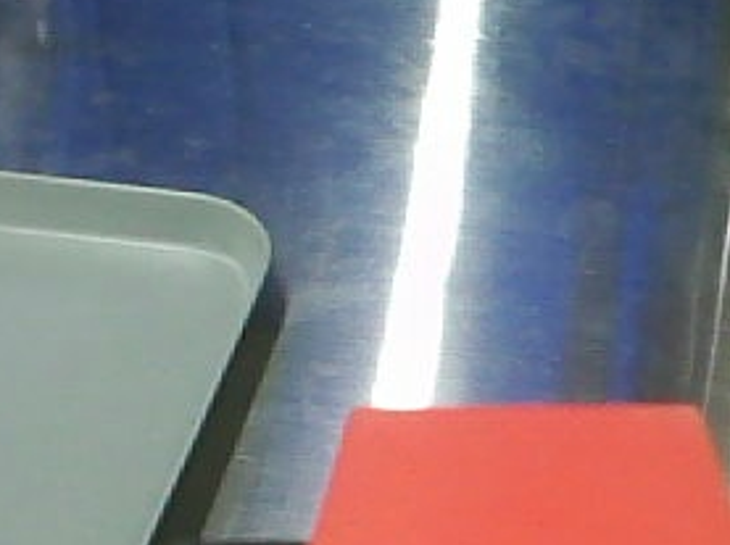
From the viewpoint of this shot, is the surface at (270,509) under 0.61 meters away?
Answer: Yep
What's the z-distance of the surface at (320,219) from the camera, in meters? Leave out the unit.
Answer: 0.442
i need the depth for the surface at (11,377)
Measure in meters. Leave out the unit.
Answer: 0.386
Which one is deeper in the image, the surface at (504,451) or the surface at (262,343)?
Answer: surface at (262,343)
